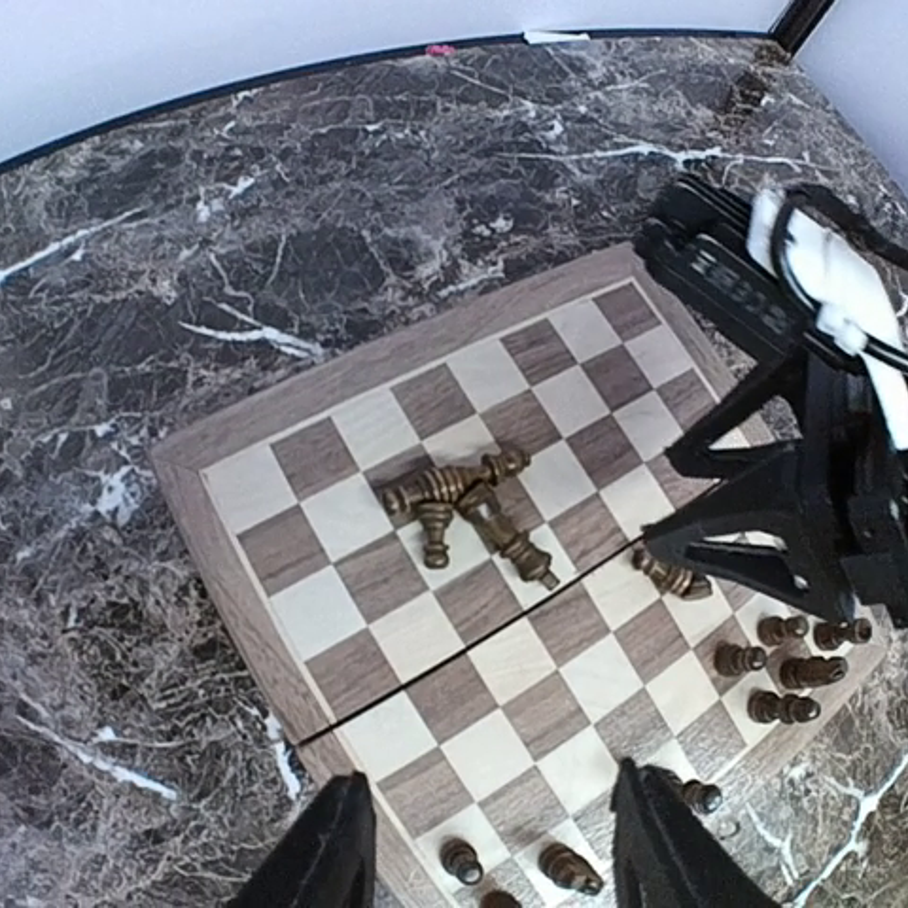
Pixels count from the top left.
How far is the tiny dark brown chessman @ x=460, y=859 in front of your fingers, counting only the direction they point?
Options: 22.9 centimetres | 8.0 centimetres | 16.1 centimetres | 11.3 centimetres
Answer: 8.0 centimetres
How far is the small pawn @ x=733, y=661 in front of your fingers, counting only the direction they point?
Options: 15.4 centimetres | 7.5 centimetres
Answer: 15.4 centimetres
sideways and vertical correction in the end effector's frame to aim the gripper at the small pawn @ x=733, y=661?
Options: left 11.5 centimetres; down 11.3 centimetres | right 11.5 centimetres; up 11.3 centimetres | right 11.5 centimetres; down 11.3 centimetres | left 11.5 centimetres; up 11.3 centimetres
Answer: right 11.5 centimetres; down 11.3 centimetres
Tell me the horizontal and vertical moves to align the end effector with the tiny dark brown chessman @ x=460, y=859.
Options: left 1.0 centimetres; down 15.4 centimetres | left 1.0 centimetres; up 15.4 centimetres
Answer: left 1.0 centimetres; down 15.4 centimetres
